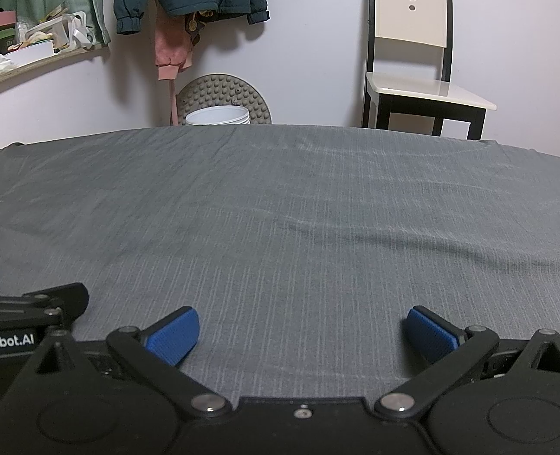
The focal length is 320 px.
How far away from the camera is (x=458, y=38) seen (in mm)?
1102

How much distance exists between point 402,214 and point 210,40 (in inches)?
53.35

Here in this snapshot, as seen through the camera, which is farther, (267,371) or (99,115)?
(99,115)

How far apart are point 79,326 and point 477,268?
266 mm

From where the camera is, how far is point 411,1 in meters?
1.018

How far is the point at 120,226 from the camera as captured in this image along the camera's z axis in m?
0.254

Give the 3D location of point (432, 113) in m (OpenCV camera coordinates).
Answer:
(0.449, -0.342, 0.839)

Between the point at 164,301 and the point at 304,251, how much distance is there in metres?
0.100

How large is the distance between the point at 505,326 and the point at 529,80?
1686mm

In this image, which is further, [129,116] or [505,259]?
[129,116]

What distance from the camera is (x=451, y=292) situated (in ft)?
0.603

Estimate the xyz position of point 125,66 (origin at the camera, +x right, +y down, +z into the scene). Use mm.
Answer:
(-661, -672, 1121)

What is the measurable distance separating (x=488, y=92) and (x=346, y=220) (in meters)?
1.511

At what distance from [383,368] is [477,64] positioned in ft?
5.155

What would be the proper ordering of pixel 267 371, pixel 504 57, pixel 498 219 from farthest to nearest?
pixel 504 57 → pixel 498 219 → pixel 267 371

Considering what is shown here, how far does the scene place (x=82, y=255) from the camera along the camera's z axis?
0.736 ft

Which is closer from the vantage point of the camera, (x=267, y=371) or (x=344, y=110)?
(x=267, y=371)

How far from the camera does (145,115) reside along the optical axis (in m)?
1.328

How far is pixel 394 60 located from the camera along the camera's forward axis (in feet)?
3.946

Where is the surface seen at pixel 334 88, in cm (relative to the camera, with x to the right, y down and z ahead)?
(23.5, -62.5, 134.0)

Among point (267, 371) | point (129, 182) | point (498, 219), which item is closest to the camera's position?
point (267, 371)

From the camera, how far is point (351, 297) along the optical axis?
188 mm

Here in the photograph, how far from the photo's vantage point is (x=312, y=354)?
15.8 centimetres
